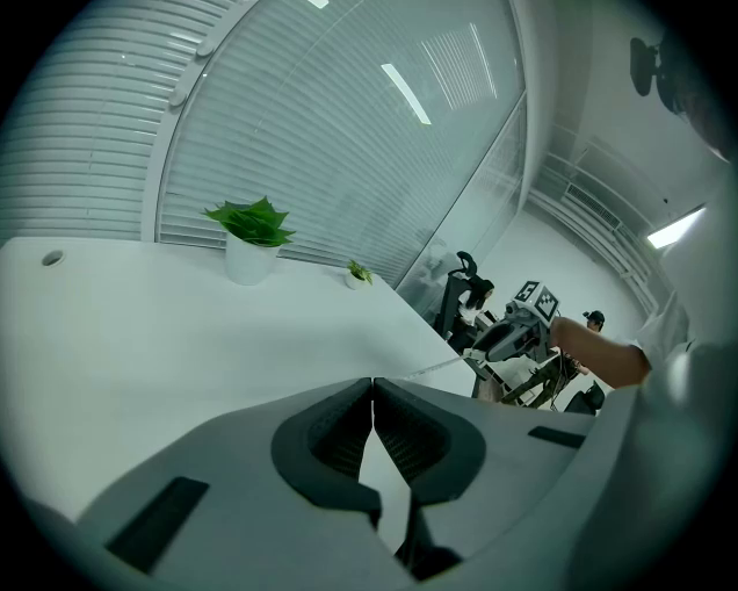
Query: What is the distance between the camera and pixel <298, 383>?
Result: 24.0 centimeters
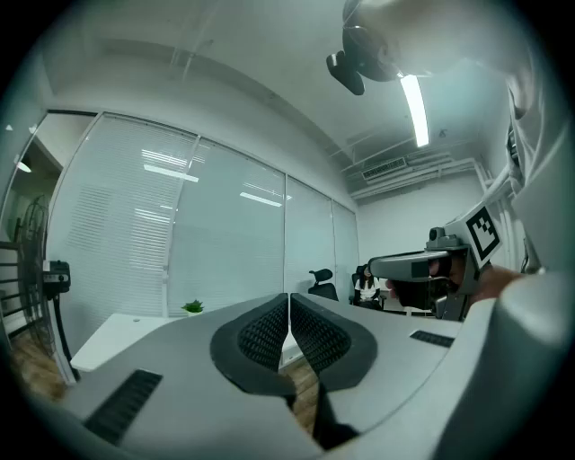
Query: What is the distance between the camera and pixel <296, 263>?
Result: 164.2 centimeters
